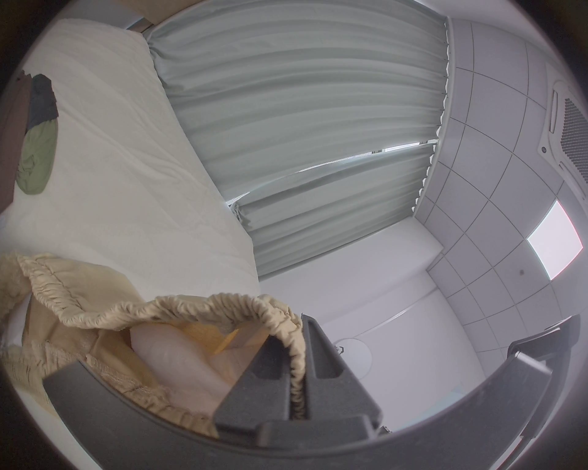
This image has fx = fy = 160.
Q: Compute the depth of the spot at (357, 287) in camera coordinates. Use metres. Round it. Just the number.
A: 2.0
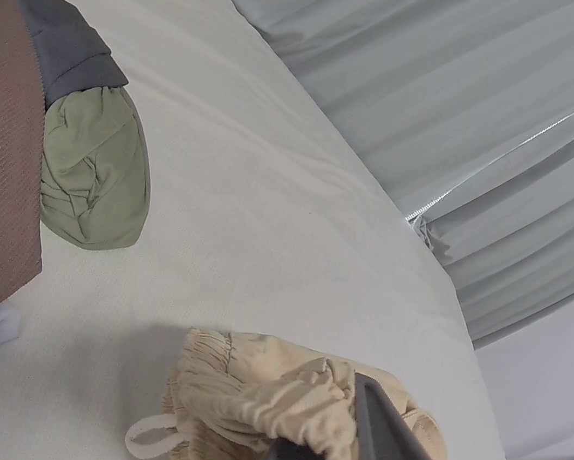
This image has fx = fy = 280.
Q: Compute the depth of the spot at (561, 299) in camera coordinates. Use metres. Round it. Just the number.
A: 1.4
